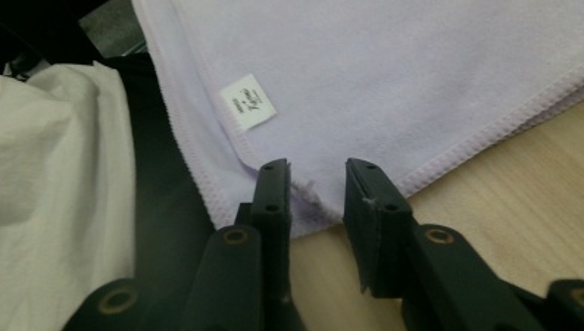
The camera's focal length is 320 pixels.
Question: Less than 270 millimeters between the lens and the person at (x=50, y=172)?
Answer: yes

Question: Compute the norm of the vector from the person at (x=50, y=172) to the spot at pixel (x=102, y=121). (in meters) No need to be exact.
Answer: My estimate is 0.05 meters.

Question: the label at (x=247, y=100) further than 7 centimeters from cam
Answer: yes

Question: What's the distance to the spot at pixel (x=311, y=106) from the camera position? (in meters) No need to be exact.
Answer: 0.16 meters or so.

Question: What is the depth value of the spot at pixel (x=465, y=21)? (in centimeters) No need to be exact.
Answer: I'd estimate 16 centimeters.

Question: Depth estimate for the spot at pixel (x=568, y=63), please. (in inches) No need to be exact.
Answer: I'd say 5 inches.

